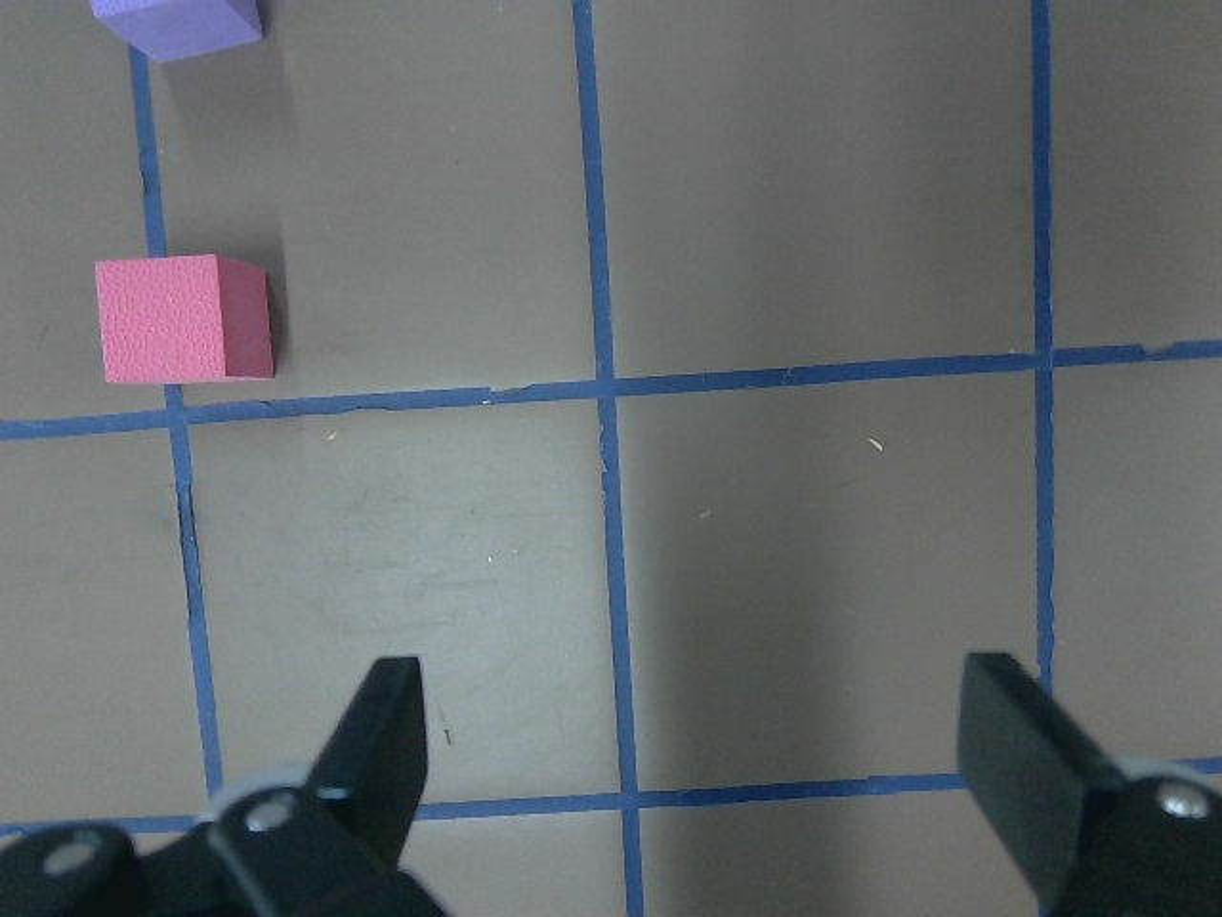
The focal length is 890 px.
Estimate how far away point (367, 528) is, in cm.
49.8
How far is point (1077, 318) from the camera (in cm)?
48.3
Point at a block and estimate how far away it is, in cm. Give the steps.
Location: (184, 319)
Edges: (180, 256), (188, 380)
Span in pixels = √((188 − 180)² + (380 − 256)²) = 124 px
True span ≈ 5.9 cm
Distance from the camera = focal length × true span / span in pixels = 890 × 5.9 / 124 = 42.3 cm
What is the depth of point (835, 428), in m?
0.49
